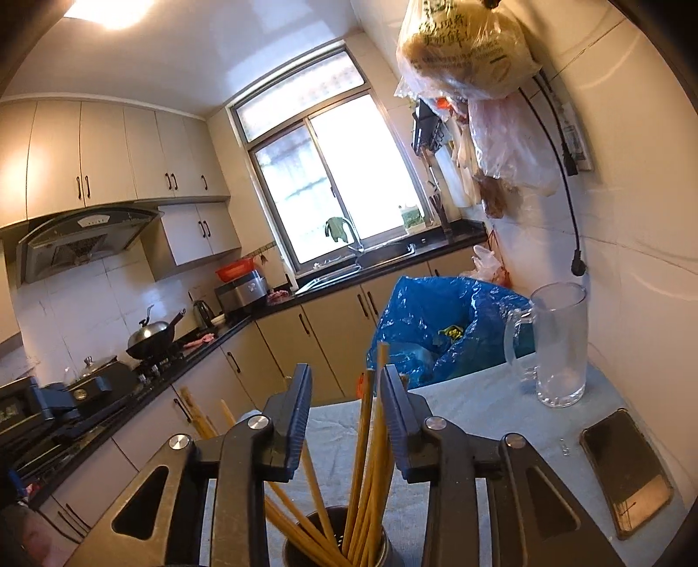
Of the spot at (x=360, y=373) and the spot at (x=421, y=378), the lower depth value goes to the spot at (x=421, y=378).
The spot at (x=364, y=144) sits 1.71 metres from the camera.
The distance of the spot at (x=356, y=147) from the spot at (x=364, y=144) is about 0.06 metres.
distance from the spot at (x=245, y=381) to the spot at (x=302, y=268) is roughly 1.06 metres
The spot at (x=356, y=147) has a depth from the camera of 1.74 metres.
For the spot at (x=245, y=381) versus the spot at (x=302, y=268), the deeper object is the spot at (x=302, y=268).
